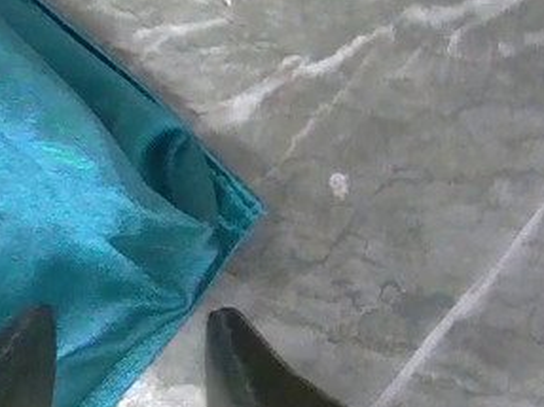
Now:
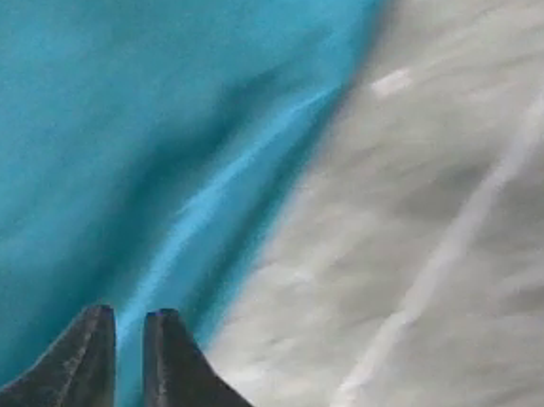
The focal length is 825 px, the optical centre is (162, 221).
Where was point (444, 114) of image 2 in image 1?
[403, 229]
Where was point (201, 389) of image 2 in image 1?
on the gripper
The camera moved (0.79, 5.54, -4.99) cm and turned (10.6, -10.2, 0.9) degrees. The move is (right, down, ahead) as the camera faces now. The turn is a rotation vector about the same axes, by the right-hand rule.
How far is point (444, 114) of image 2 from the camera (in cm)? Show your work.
In image 1: (403, 229)
Lens distortion: small
Corrected for the turn = (403, 229) rotated by (-10.6, 10.2, -0.9) degrees = (582, 385)
Shift in y = 385 - 114 = 271 px
Pixels from centre = 385 - 221 = 164 px
Depth = (focal length * move down - pixels from centre * move ahead) / shift = (825 * 5.54 - 164 * (-4.99)) / 271 = (4570.5 - (-818.36)) / 271 = 5388.86 / 271 = 19.9 cm
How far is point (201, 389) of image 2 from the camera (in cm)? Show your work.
In image 1: it moves with the camera, so can't triangulate
Depth ≈ 10.0 cm
